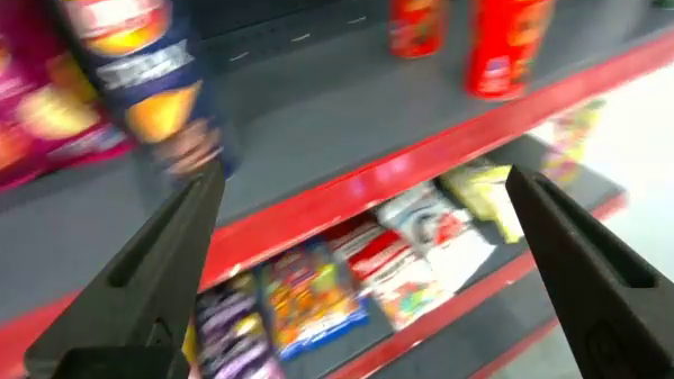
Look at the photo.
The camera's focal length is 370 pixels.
**Question:** How far is pixel column 608, row 55 from me, looking through this camera? [cm] Tell me briefly.
**Answer:** Depth: 43.9 cm.

**Question:** Depth of pixel column 80, row 66 from the viewer? [cm] Answer in a sentence.
**Answer:** It's roughly 43.7 cm from the lens.

**Question:** Is pixel column 422, row 359 or the blue can at column 150, row 73 the nearer one? Tell me briefly.
**Answer:** The blue can at column 150, row 73, I think.

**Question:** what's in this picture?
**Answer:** A gripper in front of dark shelves with red edges, stocked with colorful snack packets and cans.

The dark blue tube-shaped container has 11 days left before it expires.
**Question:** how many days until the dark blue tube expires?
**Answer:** 11 days

**Question:** Depth estimate for the red cans at column 504, row 34, please. [cm] Tell me briefly.
**Answer:** Roughly 36.2 cm from the viewpoint.

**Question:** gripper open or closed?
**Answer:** it's open

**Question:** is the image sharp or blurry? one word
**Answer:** blurry

